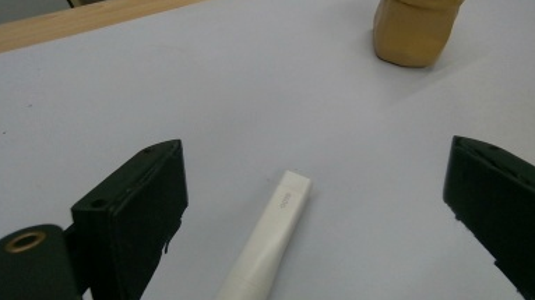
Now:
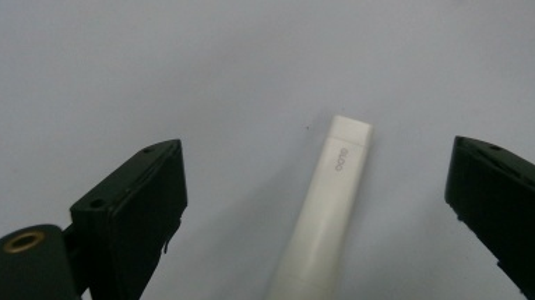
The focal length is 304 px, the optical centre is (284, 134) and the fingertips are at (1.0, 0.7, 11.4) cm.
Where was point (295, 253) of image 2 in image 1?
[244, 259]
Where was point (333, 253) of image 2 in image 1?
[271, 265]
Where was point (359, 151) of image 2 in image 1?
[300, 196]
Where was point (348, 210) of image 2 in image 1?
[286, 236]
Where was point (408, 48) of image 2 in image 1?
[348, 132]
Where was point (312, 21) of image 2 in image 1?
[282, 105]
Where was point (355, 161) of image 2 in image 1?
[296, 202]
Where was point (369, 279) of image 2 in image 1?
[298, 295]
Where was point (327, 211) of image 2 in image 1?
[272, 234]
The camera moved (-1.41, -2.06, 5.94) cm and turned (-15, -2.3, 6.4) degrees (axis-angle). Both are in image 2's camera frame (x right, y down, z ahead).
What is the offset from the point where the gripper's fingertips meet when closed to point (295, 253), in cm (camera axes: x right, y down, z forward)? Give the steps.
Match in image 1: (244, 259)
Lens distortion: small
With the camera's turn undone = (244, 259) rotated by (15, 2.3, -6.4) degrees = (268, 176)
Shift in y = 176 - 253 = -77 px
Pixels from centre = 176 - 134 = 42 px
Depth = (focal length × move down - pixels from centre × move ahead) / shift = (304 × (-2.06) - 42 × 5.94) / (-77) = (-626.24 - 249.48) / (-77) = -875.72 / (-77) = 11.4 cm
Right of the camera = (x - centre x) × depth / focal length = (295 - 284) × 11.4 / 304 = 0.4 cm
Down from the camera = (y - centre y) × depth / focal length = (253 - 134) × 11.4 / 304 = 4.5 cm
Offset = (right, down, depth) - fingertips = (0.4, 4.5, 11.4) - (1.0, 0.7, 11.4) = (-0.6, 3.8, 0.0) cm
If I closed now, would that point be between the fingertips? no
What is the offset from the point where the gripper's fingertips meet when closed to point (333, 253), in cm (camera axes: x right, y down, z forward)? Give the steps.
Match in image 1: (271, 265)
Lens distortion: small
With the camera's turn undone = (271, 265) rotated by (15, 2.3, -6.4) degrees = (293, 178)
Shift in y = 178 - 253 = -75 px
Pixels from centre = 178 - 134 = 44 px
Depth = (focal length × move down - pixels from centre × move ahead) / shift = (304 × (-2.06) - 44 × 5.94) / (-75) = (-626.24 - 261.36) / (-75) = -887.6 / (-75) = 11.8 cm
Right of the camera = (x - centre x) × depth / focal length = (333 - 284) × 11.8 / 304 = 1.9 cm
Down from the camera = (y - centre y) × depth / focal length = (253 - 134) × 11.8 / 304 = 4.6 cm
Offset = (right, down, depth) - fingertips = (1.9, 4.6, 11.8) - (1.0, 0.7, 11.4) = (0.9, 3.9, 0.4) cm
If I closed now, would that point be between the fingertips? no
